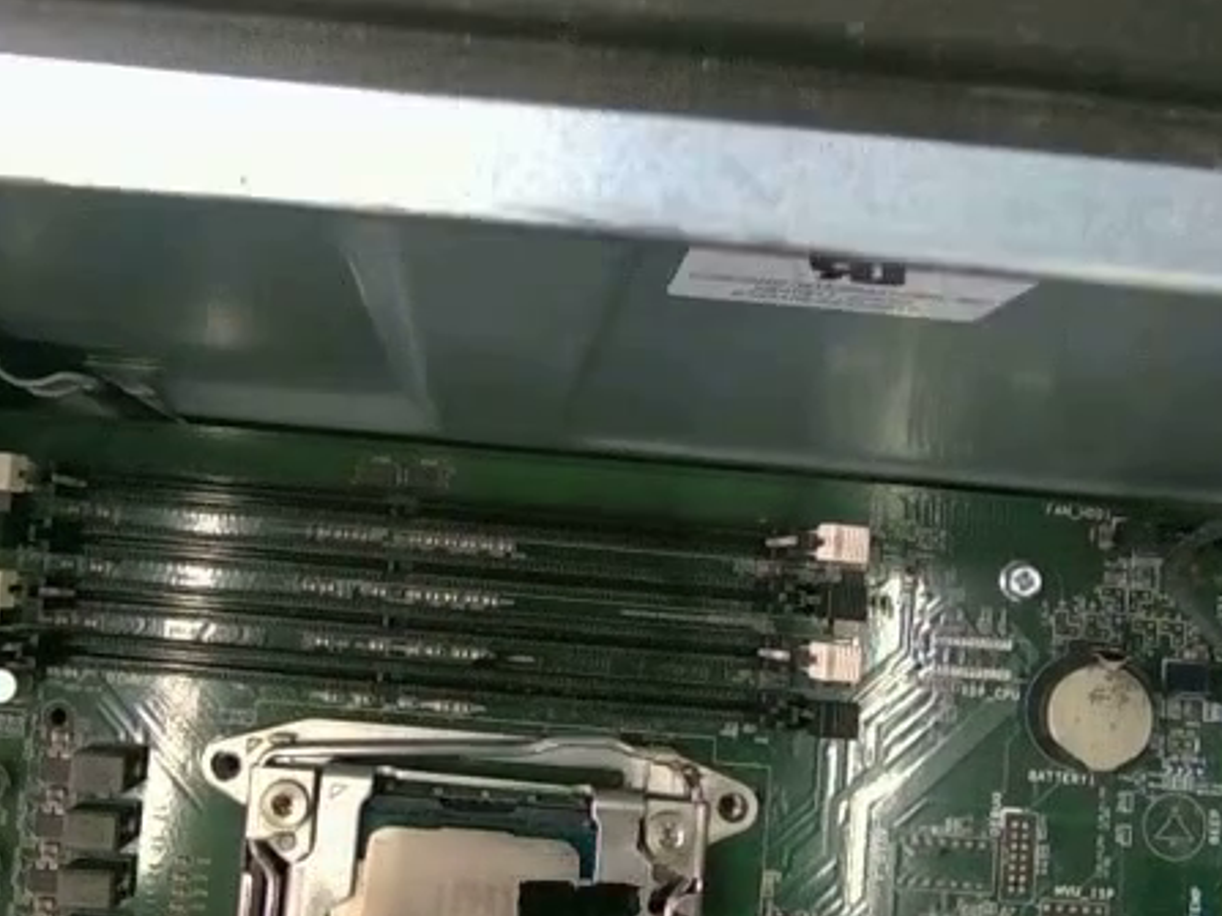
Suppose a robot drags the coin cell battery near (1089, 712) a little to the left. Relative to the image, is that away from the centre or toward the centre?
toward the centre
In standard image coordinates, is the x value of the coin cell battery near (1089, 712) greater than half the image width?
yes
